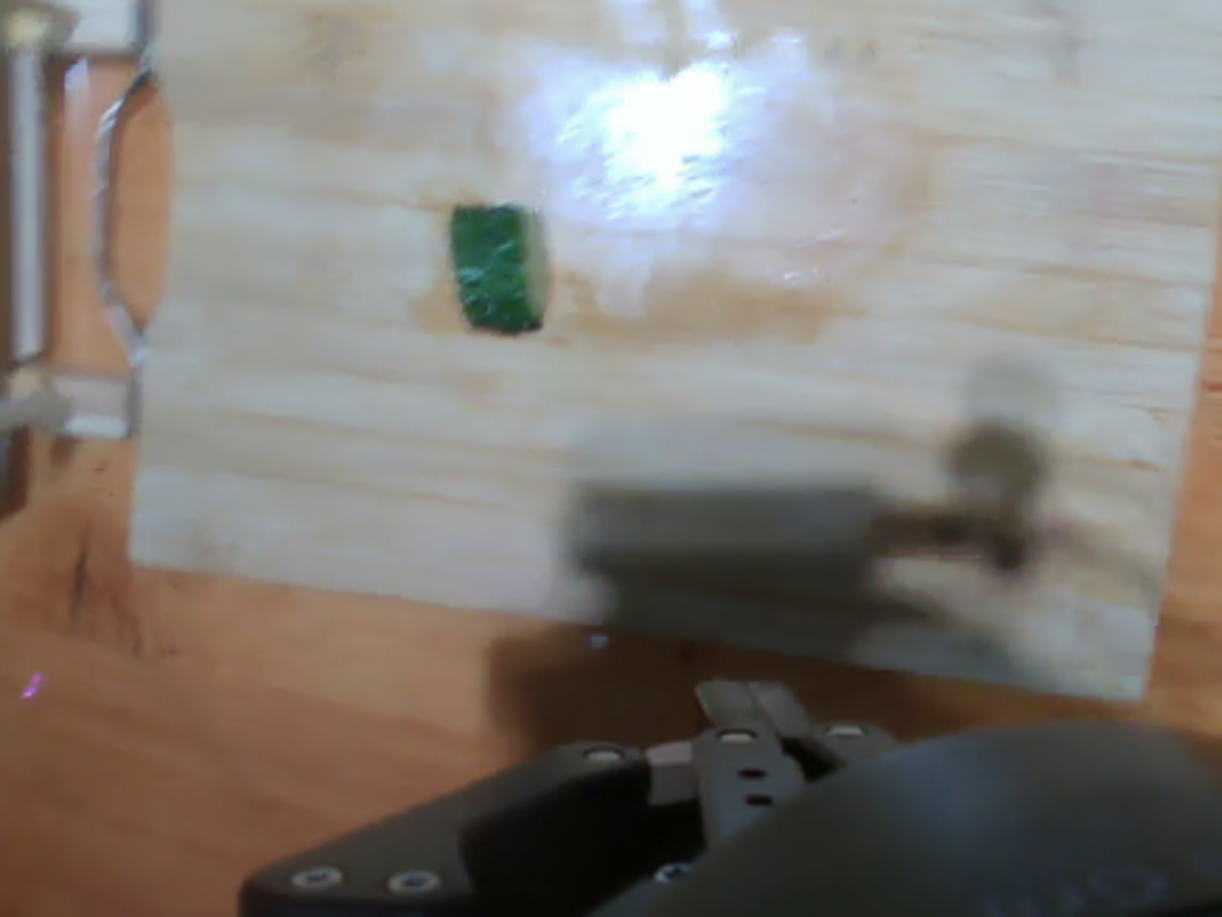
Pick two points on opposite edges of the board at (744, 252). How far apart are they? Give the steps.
Real size ≈ 32.5 cm
Edges: (175, 181), (1207, 310)
Apparent size = √((1207 − 175)² + (310 − 181)²) = 1040 px
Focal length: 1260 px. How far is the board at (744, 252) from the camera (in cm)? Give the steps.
Distance from the camera = focal length × real size / apparent size = 1260 × 32.5 / 1040 = 39.4 cm
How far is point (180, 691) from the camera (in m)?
0.448
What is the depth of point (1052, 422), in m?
0.396
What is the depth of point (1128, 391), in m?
0.392
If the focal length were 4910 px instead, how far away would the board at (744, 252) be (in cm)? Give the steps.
Distance from the camera = focal length × real size / apparent size = 4910 × 32.5 / 1040 = 153.4 cm
